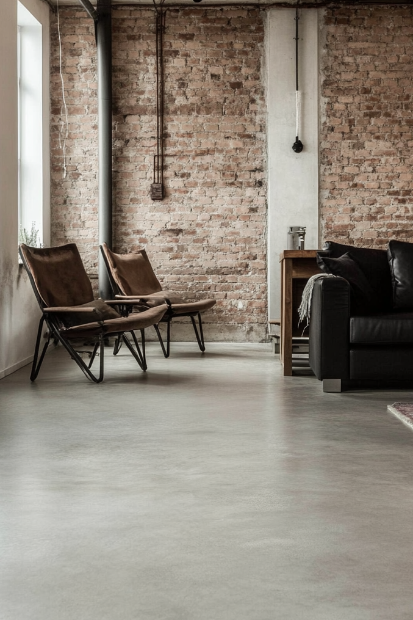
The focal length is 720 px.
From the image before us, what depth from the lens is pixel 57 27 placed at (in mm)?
7368

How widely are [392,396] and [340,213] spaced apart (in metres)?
3.13

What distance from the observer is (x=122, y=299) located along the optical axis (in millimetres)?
6253

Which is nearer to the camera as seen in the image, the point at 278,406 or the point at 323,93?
the point at 278,406

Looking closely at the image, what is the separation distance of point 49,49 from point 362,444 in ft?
18.4

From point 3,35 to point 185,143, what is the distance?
7.39 feet

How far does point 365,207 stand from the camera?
7.40 metres

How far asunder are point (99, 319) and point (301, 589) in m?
3.40

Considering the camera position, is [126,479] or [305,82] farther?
[305,82]

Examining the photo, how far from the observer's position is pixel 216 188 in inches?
294

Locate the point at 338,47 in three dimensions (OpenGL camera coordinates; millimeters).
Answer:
(1351, 2691, -7299)

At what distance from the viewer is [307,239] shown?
7.40 metres

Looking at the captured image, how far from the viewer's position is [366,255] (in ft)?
18.0

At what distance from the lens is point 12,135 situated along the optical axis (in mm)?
5974

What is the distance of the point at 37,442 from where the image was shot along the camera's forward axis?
3.49m

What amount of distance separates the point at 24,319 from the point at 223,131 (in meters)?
2.83

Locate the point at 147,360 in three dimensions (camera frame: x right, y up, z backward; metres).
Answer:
(-0.52, -0.44, -6.41)

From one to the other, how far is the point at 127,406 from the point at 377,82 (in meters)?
4.71

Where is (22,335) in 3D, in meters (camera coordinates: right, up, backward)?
(-1.57, -0.21, -6.24)

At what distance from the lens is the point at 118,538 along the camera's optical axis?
2229 millimetres

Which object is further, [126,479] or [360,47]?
[360,47]

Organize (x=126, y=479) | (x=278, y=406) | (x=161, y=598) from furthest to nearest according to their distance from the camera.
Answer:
(x=278, y=406)
(x=126, y=479)
(x=161, y=598)

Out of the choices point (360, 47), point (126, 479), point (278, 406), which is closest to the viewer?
point (126, 479)
